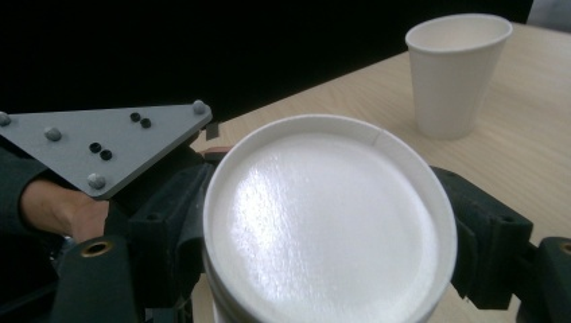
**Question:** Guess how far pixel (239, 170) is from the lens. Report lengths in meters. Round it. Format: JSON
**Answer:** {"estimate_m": 0.08}

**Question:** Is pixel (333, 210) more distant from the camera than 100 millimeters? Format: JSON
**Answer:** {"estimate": false}

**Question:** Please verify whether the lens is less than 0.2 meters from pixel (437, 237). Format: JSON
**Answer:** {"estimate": true}

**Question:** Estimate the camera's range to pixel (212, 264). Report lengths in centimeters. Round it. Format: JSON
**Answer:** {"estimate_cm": 6}

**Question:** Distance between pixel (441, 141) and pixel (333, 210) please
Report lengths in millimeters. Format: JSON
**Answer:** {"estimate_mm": 301}

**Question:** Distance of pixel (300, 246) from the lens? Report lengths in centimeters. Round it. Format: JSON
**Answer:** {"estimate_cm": 7}

